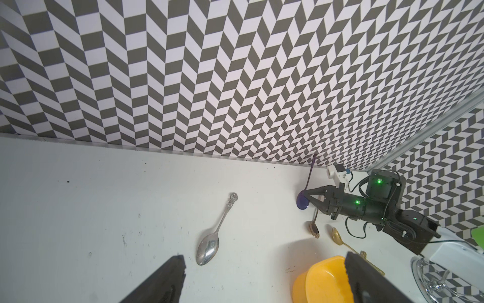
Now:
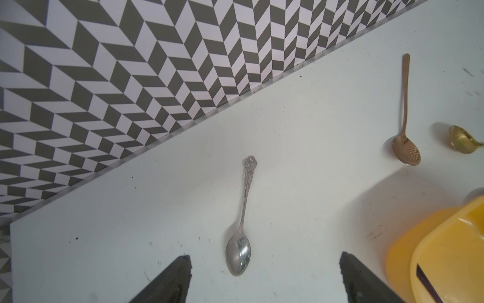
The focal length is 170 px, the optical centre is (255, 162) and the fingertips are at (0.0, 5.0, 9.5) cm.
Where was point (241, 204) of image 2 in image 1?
[219, 218]
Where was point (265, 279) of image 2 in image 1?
[218, 275]
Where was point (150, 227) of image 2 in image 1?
[142, 203]
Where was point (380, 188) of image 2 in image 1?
[298, 244]
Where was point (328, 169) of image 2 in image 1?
[274, 221]
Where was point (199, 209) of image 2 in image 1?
[187, 208]
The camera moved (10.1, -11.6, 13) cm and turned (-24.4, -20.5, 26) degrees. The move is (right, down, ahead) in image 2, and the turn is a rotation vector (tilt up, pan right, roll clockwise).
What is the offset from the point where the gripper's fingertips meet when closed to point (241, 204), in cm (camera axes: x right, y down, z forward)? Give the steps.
Match in image 1: (219, 218)
Lens distortion: small
Without the rotation = (219, 218) rotated by (24.4, 20.5, -26) degrees = (291, 141)
Shift in y = 141 - 204 = -63 px
Pixels from centre = 141 - 162 = -21 px
Depth = (focal length · move down - pixels from centre · move ahead) / shift = (170 · (-11.6) - (-21) · 13) / (-63) = (-1972 - (-273)) / (-63) = -1699 / (-63) = 27.0 cm
Right of the camera ≈ -2.4 cm
Down from the camera ≈ 6.4 cm
From the fingertips = (right, down, depth) - fingertips = (-2.4, 6.4, 27.0) - (0.0, 5.0, 9.5) = (-2.4, 1.4, 17.5) cm
If I closed now, would that point be between the fingertips? no
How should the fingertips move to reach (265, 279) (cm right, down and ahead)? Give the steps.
Match in image 1: (218, 275)
Lens distortion: small
Without the rotation = (218, 275) rotated by (24.4, 20.5, -26) degrees = (311, 184)
Shift in y = 184 - 279 = -95 px
Pixels from centre = 184 - 162 = 22 px
Depth = (focal length · move down - pixels from centre · move ahead) / shift = (170 · (-11.6) - 22 · 13) / (-95) = (-1972 - 286) / (-95) = -2258 / (-95) = 23.8 cm
Right of the camera ≈ 1.2 cm
Down from the camera ≈ 15.4 cm
From the fingertips = (right, down, depth) - fingertips = (1.2, 15.4, 23.8) - (0.0, 5.0, 9.5) = (1.2, 10.4, 14.3) cm
If I closed now, would that point be between the fingertips? no
